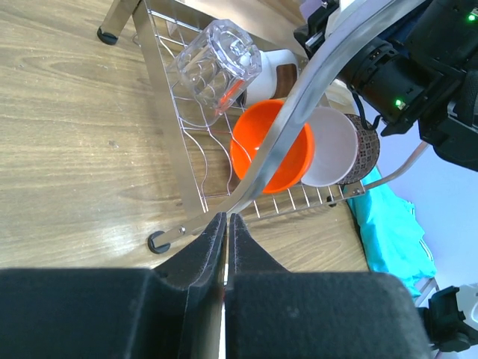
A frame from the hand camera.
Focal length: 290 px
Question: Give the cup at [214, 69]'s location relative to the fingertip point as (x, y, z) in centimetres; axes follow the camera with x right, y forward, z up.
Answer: (-2.1, 15.1, 13.6)

